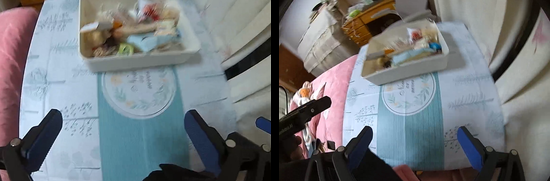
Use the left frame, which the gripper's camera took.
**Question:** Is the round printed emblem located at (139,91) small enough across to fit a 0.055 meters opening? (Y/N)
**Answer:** N

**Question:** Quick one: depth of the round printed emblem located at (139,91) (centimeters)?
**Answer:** 39 centimeters

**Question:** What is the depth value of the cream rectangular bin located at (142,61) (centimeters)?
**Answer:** 37 centimeters

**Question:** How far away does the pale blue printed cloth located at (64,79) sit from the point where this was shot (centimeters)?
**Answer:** 38 centimeters

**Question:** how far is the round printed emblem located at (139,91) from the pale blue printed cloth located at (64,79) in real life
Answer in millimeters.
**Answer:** 203 millimeters

